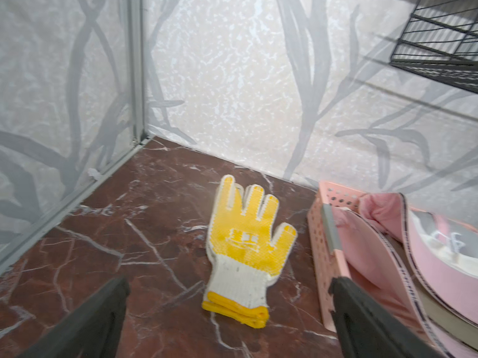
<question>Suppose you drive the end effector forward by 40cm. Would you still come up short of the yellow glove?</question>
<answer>No</answer>
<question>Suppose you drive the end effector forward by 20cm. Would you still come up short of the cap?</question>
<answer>No</answer>
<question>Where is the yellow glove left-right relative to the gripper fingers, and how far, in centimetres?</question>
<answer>Right: 3.3cm</answer>
